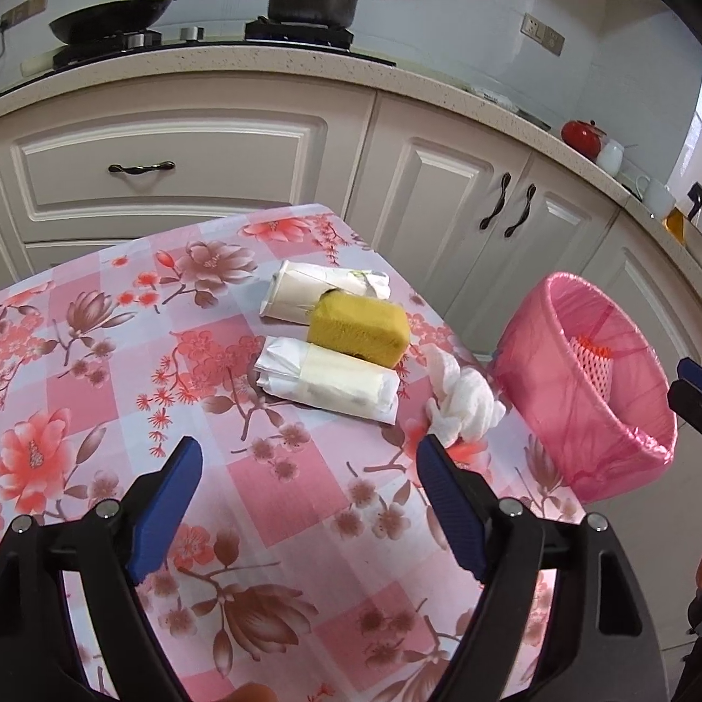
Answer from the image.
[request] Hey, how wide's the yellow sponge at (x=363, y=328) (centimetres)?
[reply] 4.1 centimetres
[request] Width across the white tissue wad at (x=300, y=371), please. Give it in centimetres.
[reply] 3.8 centimetres
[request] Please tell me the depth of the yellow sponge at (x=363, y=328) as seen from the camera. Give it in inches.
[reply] 8.3 inches
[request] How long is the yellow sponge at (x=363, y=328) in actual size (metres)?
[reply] 0.067 metres
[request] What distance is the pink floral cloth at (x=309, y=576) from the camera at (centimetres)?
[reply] 15.7 centimetres
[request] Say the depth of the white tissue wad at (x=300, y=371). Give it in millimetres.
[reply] 208 millimetres
